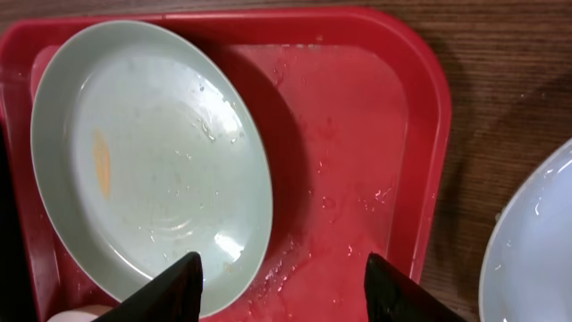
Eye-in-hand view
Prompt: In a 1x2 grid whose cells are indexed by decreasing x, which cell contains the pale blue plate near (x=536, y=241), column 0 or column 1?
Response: Column 0.

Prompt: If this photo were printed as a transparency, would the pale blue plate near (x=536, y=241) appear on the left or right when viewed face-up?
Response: Right.

